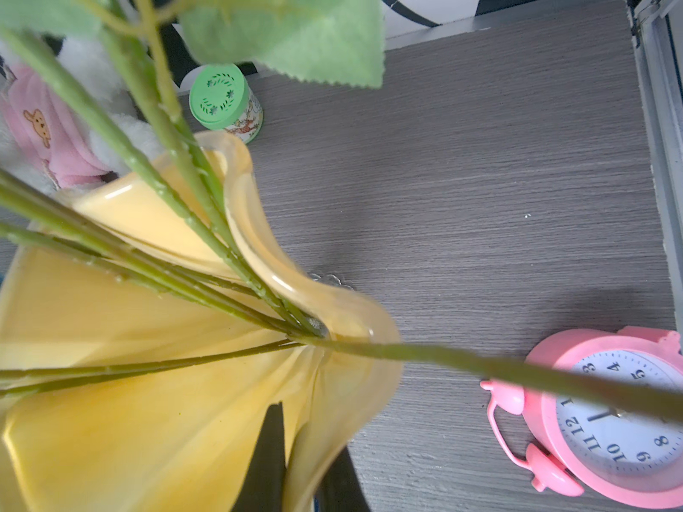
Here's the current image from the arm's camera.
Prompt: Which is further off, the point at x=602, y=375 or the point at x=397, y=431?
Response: point at x=397, y=431

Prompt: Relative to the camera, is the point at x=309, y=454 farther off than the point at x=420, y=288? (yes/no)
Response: No

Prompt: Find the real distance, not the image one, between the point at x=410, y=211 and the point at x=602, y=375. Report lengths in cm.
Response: 18.8

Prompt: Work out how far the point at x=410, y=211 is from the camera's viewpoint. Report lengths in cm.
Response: 30.0

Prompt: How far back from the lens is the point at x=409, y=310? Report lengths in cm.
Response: 28.5

